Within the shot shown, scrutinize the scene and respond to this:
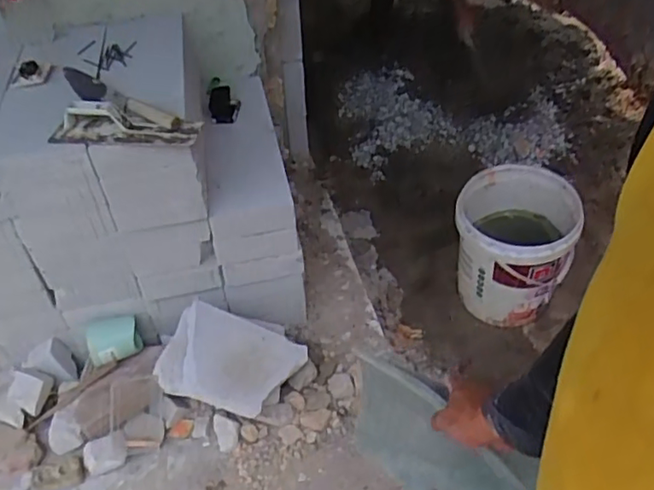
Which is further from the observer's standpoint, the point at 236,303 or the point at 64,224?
the point at 236,303

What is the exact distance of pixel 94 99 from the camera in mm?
1240

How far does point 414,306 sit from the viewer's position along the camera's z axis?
1.883m

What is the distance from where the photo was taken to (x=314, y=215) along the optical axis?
213.8 centimetres

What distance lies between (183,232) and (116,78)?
40.6 cm

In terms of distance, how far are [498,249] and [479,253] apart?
60 mm

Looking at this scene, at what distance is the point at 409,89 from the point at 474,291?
1.271m

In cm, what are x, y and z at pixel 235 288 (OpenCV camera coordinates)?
(-23.5, 11.3, 157.0)

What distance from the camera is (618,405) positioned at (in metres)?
0.251

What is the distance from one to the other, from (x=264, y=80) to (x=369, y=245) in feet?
2.099

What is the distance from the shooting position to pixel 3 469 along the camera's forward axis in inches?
55.94

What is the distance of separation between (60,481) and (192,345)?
43.1 cm

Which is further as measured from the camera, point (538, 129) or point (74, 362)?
point (538, 129)

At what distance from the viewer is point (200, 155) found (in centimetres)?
129.6

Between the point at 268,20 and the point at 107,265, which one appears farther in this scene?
the point at 268,20

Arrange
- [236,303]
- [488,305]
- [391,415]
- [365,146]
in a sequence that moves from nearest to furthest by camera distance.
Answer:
[391,415] → [236,303] → [488,305] → [365,146]

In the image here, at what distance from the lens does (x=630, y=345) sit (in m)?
0.252

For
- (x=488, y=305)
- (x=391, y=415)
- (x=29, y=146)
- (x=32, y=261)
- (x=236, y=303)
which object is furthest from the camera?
(x=488, y=305)

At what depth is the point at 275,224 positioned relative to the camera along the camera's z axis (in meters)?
1.488

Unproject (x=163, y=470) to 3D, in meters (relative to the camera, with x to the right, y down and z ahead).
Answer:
(-0.381, 0.526, 1.430)

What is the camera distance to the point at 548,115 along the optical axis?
258.9cm

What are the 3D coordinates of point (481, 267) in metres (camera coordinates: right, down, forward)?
(0.419, 0.061, 1.657)

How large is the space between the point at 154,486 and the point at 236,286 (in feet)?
1.650
